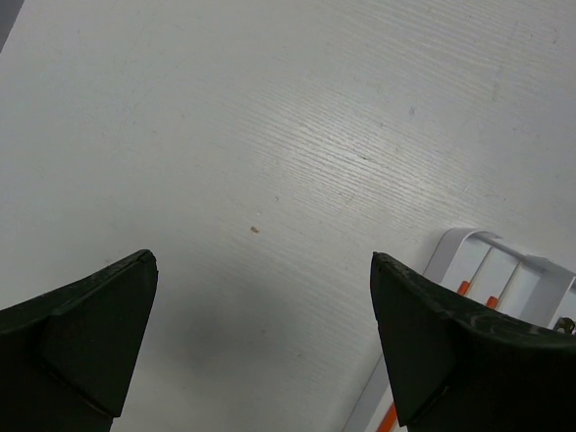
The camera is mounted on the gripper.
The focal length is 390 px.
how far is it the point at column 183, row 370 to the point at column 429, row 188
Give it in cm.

23.9 cm.

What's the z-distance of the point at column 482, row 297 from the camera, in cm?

29.5 cm.

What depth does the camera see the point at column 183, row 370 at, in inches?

11.9 in.

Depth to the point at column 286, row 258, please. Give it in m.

0.300 m.

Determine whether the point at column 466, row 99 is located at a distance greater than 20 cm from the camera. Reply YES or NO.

YES.

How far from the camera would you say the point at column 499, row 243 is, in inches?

11.4 in.

